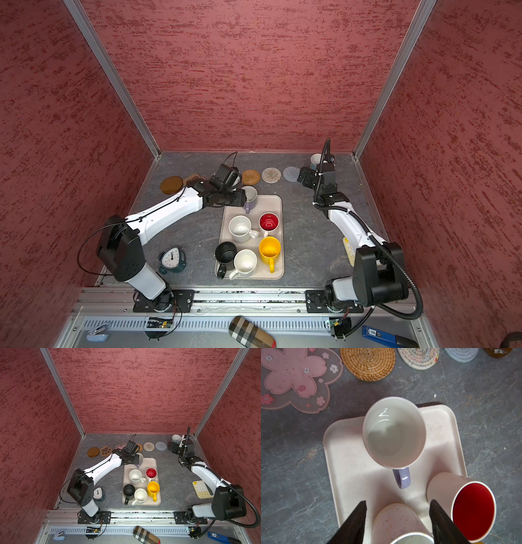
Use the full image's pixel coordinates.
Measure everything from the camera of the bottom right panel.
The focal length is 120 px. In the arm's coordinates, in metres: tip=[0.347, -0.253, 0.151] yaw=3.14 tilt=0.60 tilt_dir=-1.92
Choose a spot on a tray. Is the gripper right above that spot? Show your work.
Tray: pixel (345, 452)
Where the gripper would land: (380, 475)
Offset right in the picture ≈ -0.066 m
Offset up in the picture ≈ 0.042 m
Picture right, in the arm's axes = (cos(yaw), sin(yaw)) = (cos(3.14), sin(3.14)) = (-1.000, 0.002)
Picture up, in the arm's axes = (-sin(yaw), cos(yaw)) = (-0.002, -1.000)
Move = offset right × picture right + offset up × picture up = -0.066 × (-1.000, 0.002) + 0.042 × (-0.002, -1.000) = (0.066, -0.042) m
New position = tip + move = (0.347, -0.253) + (0.066, -0.042) = (0.413, -0.295) m
Length of the move = √(0.066² + (-0.042)²) = 0.078 m
Lined up (within 0.02 m)? 0.078 ≥ 0.02, so no
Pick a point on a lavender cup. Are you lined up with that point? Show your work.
Lavender cup: pixel (393, 434)
Where the gripper would land: (380, 475)
Offset right in the picture ≈ 0.024 m
Offset up in the picture ≈ 0.075 m
Picture right, in the arm's axes = (cos(yaw), sin(yaw)) = (cos(3.14), sin(3.14)) = (-1.000, 0.002)
Picture up, in the arm's axes = (-sin(yaw), cos(yaw)) = (-0.002, -1.000)
Move = offset right × picture right + offset up × picture up = 0.024 × (-1.000, 0.002) + 0.075 × (-0.002, -1.000) = (-0.024, -0.075) m
New position = tip + move = (0.347, -0.253) + (-0.024, -0.075) = (0.323, -0.328) m
Length of the move = √((-0.024)² + (-0.075)²) = 0.079 m
Lined up (within 0.02 m)? 0.079 ≥ 0.02, so no
